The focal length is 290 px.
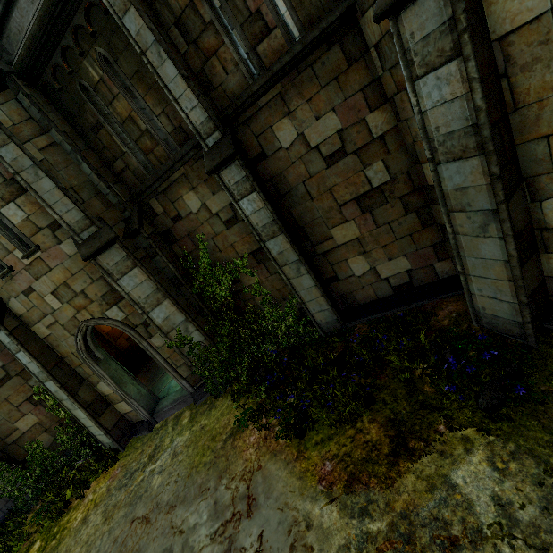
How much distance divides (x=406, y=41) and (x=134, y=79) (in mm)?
5724

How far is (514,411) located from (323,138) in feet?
18.5

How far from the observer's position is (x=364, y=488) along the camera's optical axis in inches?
172

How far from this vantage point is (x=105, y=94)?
265 inches

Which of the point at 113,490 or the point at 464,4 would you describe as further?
the point at 113,490

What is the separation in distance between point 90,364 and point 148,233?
445cm

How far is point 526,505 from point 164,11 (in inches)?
376

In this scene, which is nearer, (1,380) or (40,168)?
(40,168)

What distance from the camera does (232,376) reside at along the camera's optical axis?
851 centimetres

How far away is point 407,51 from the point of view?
12.3 ft

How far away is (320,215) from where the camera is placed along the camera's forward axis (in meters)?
6.76

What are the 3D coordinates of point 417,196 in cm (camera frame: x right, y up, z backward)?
(292, 165, -593)

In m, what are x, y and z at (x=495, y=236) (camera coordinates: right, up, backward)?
(3.17, 0.58, -4.15)

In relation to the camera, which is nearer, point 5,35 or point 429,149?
point 429,149

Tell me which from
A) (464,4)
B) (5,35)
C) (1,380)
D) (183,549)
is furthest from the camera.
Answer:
(1,380)

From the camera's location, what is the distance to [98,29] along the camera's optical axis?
6.00 metres

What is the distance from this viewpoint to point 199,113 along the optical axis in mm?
6018

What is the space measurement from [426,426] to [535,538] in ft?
5.20

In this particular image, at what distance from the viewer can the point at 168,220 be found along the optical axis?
8.18 meters

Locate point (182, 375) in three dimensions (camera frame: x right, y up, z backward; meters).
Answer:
(-2.97, -3.14, -9.05)

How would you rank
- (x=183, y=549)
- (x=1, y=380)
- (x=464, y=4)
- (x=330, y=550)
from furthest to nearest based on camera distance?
(x=1, y=380) > (x=183, y=549) > (x=330, y=550) > (x=464, y=4)

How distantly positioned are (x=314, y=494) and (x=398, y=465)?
1.50 metres

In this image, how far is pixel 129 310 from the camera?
27.3ft
